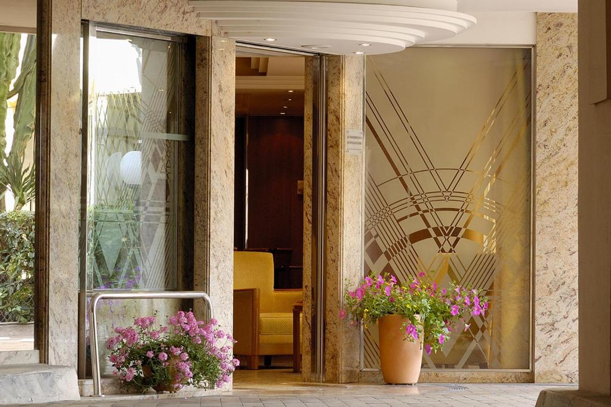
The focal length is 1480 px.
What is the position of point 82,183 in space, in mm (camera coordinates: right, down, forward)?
(-1711, -156, 11392)

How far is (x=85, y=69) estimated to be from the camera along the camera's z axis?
37.5ft

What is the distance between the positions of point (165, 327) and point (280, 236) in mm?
12393

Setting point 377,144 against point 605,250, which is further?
point 377,144

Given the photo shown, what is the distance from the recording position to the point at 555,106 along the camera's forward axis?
45.3ft

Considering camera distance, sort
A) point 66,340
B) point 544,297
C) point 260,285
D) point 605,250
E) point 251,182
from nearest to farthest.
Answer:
point 605,250, point 66,340, point 544,297, point 260,285, point 251,182

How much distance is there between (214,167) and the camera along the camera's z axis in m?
12.3

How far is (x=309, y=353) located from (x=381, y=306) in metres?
1.06

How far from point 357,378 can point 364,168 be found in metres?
1.95

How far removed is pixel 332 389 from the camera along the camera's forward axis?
1270 cm

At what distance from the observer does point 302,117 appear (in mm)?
24155

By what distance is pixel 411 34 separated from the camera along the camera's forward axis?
1281 cm

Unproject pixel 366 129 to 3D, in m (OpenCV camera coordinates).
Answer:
(0.57, -0.69, 13.87)

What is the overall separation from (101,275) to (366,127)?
133 inches

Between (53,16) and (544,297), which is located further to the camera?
(544,297)

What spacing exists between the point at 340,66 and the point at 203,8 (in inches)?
89.5

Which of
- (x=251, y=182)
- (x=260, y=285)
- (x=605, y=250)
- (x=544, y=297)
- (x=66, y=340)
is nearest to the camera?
(x=605, y=250)

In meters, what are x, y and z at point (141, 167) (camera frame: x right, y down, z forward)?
(-1.33, -0.30, 12.05)

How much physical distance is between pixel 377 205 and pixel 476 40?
5.93 feet

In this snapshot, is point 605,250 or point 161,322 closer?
point 605,250

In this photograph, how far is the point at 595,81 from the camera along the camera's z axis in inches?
218

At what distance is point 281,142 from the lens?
23.9m

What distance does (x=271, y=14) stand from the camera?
11.7m
